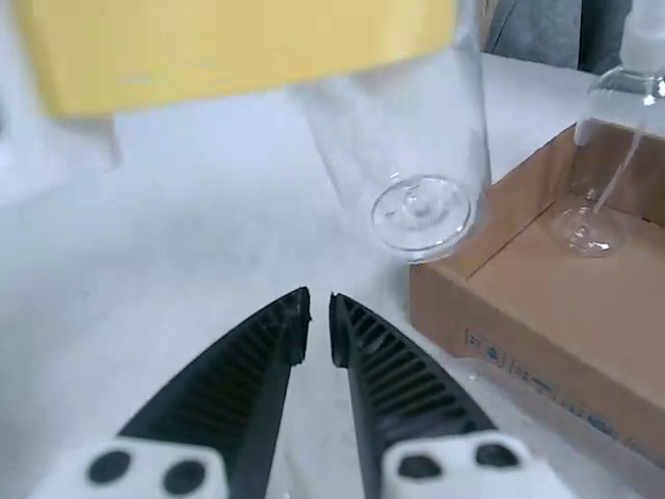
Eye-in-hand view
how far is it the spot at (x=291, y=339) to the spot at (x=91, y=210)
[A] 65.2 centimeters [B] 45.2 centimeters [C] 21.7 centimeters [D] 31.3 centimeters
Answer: [D] 31.3 centimeters
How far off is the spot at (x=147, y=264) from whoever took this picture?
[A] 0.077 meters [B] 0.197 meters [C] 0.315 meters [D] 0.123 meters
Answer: [C] 0.315 meters
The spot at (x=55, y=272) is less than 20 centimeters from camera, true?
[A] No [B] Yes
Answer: [A] No
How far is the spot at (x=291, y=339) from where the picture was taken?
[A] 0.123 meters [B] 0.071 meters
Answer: [A] 0.123 meters
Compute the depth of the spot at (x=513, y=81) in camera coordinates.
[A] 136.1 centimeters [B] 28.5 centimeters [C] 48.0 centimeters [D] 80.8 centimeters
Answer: [C] 48.0 centimeters
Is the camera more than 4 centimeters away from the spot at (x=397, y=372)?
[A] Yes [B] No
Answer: [A] Yes
